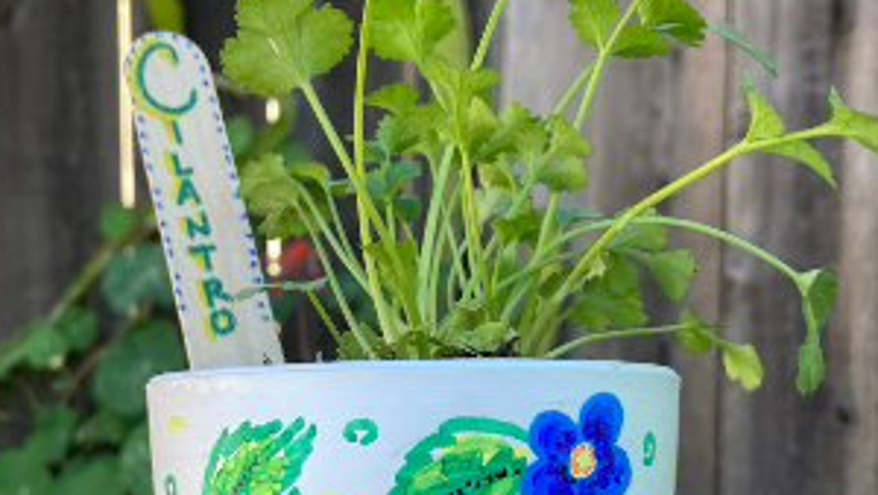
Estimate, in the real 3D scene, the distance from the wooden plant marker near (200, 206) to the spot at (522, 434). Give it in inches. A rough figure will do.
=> Approximately 4 in
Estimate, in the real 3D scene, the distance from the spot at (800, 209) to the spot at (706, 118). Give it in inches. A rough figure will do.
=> Approximately 2 in
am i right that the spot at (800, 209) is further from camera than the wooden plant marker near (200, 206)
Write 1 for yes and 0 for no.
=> 1
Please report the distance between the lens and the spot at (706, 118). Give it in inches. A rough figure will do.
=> Approximately 19 in
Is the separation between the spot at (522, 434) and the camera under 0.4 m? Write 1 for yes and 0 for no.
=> 1
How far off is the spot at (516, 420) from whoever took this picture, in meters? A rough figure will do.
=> Approximately 0.23 m
